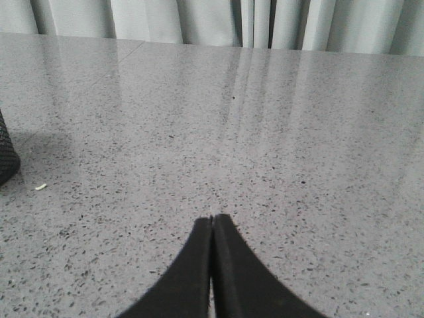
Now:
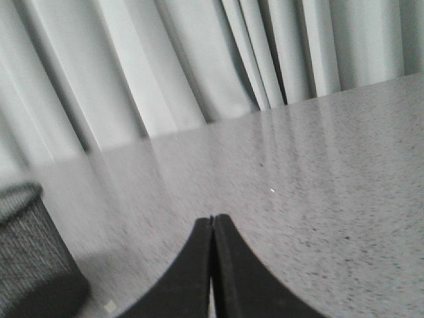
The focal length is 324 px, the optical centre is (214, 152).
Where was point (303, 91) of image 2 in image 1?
[290, 41]
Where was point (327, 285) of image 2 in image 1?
[274, 218]
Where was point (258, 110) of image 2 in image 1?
[240, 45]
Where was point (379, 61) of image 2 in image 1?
[372, 34]
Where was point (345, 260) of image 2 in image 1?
[297, 201]
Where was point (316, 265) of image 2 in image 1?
[268, 199]
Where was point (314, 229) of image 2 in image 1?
[273, 167]
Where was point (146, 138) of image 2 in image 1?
[113, 38]
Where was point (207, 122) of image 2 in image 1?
[184, 42]
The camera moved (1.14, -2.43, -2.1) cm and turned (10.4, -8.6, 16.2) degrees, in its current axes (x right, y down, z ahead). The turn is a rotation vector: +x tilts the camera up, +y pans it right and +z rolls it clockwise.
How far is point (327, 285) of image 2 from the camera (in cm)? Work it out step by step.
Same point in image 1: (274, 218)
Lens distortion: small
With the camera's turn undone = (274, 218) rotated by (-10.4, 8.6, -16.2) degrees = (357, 257)
Disparity in x = 357 - 327 = 30 px
Pixels from centre = 357 - 214 = 143 px
Depth = (focal length * move right - pixels from centre * move ahead) / disparity = (324 * 1.14 - 143 * (-2.1)) / 30 = (369.36 - (-300.3)) / 30 = 669.66 / 30 = 22.3 cm
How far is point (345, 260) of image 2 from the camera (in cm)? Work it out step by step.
Same point in image 1: (297, 201)
Lens distortion: small
With the camera's turn undone = (297, 201) rotated by (-10.4, 8.6, -16.2) degrees = (376, 232)
Disparity in x = 376 - 345 = 31 px
Pixels from centre = 376 - 214 = 162 px
Depth = (focal length * move right - pixels from centre * move ahead) / disparity = (324 * 1.14 - 162 * (-2.1)) / 31 = (369.36 - (-340.2)) / 31 = 709.56 / 31 = 22.9 cm
